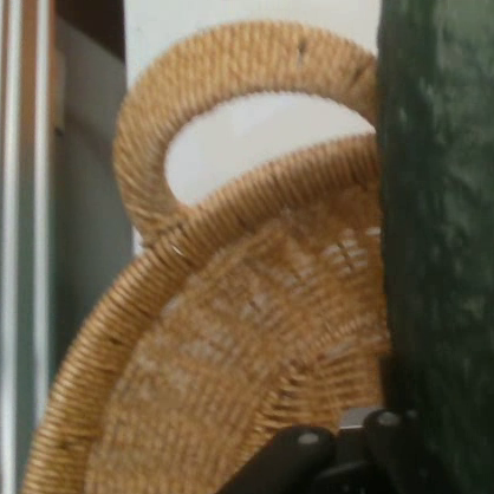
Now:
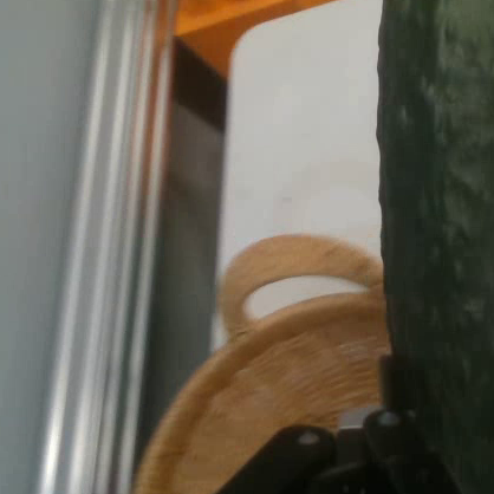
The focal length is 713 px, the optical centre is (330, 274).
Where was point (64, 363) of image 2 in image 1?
out of view
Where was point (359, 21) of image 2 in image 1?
out of view
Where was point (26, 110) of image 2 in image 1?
out of view
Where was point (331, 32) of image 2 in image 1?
out of view
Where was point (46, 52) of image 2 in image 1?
out of view
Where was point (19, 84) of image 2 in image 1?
out of view
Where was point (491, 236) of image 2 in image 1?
moved
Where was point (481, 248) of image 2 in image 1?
moved
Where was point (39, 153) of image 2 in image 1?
out of view
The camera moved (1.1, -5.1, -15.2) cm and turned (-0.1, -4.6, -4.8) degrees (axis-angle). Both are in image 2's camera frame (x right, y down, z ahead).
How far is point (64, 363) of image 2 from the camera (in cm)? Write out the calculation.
Same point in image 1: out of view, so can't triangulate
Depth by eye ≈ 51.1 cm
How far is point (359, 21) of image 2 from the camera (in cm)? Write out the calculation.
Same point in image 1: out of view, so can't triangulate
Depth by eye ≈ 57.0 cm
